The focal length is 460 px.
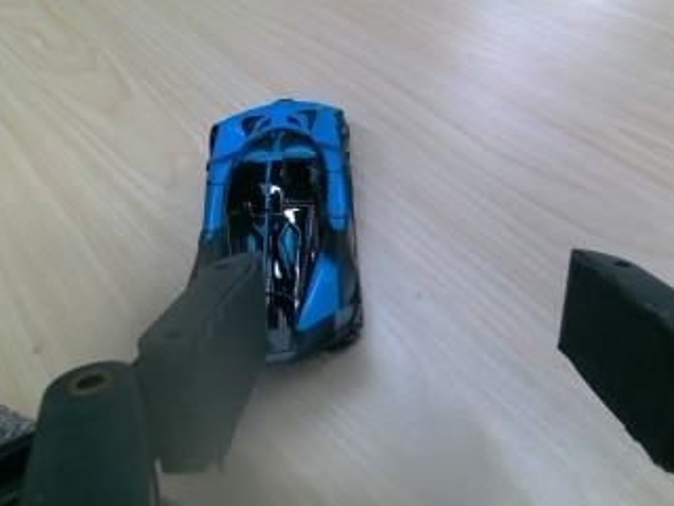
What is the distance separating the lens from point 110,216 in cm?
24.0

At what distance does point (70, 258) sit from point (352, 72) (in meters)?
0.184

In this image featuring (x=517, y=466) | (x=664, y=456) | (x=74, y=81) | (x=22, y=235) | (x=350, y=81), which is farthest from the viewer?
(x=74, y=81)

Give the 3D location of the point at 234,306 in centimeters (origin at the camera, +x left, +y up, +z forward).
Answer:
(1.8, -0.9, 8.3)

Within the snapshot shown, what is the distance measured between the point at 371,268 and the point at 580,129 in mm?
136

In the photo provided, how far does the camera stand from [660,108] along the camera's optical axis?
230 millimetres

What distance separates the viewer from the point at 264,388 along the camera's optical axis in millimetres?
180

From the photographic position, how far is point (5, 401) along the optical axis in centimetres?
19.4

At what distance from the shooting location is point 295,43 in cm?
30.4

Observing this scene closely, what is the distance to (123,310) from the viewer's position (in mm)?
209

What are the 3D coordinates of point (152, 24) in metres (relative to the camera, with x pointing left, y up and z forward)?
(0.132, 0.164, 0.339)

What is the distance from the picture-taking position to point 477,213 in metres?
0.210

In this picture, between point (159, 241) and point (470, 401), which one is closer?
point (470, 401)

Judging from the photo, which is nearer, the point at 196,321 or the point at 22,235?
the point at 196,321

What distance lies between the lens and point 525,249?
196 millimetres

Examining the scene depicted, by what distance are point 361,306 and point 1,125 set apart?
0.268 m

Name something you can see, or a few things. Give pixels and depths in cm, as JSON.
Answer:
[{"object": "toy car", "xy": [283, 222], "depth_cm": 18.0}]

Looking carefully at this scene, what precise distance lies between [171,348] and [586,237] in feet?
0.613
